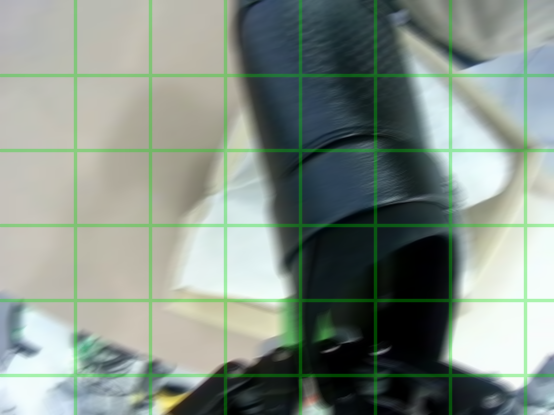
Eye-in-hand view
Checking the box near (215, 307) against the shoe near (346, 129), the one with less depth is the shoe.
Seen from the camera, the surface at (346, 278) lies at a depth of 9.0cm.
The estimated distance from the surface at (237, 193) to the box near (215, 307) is 22.5cm.
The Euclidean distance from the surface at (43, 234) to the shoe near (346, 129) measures 48.0cm.
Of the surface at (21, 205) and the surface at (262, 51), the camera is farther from the surface at (21, 205).
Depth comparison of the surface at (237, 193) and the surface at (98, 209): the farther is the surface at (98, 209).
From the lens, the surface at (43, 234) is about 38.4cm away.
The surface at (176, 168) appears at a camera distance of 37.1cm.
